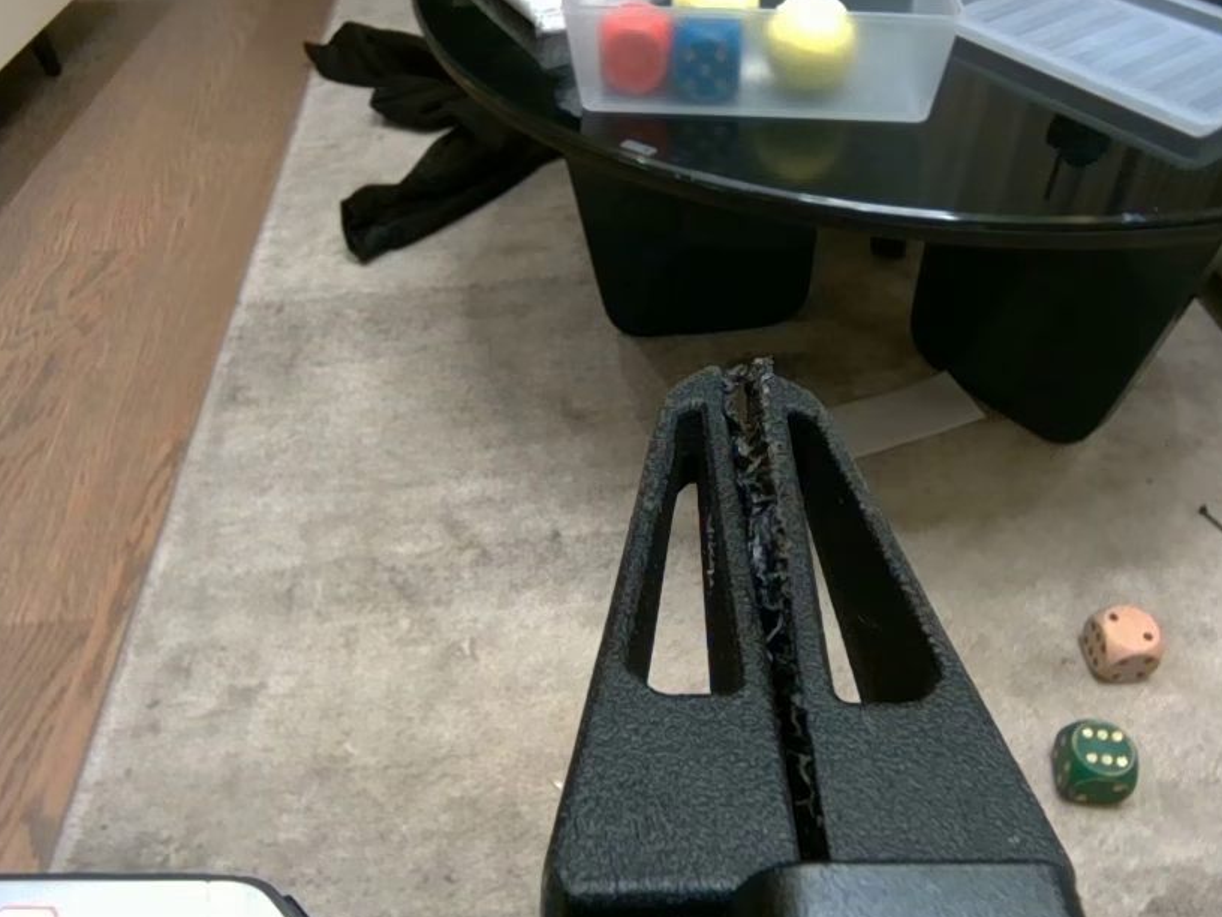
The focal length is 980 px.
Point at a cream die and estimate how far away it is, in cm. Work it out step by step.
Pixel: (1122, 645)
Endpoints: (1084, 658), (1161, 632)
Apparent size = √((1161 − 1084)² + (658 − 632)²) = 81 px
Real size ≈ 6.3 cm
Distance from the camera = focal length × real size ÷ apparent size = 980 × 6.3 ÷ 81 = 76.2 cm
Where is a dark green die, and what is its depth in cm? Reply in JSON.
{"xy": [1095, 763], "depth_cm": 71.3}
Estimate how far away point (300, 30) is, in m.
1.817
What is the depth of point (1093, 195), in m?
0.590
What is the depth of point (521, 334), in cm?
115.7
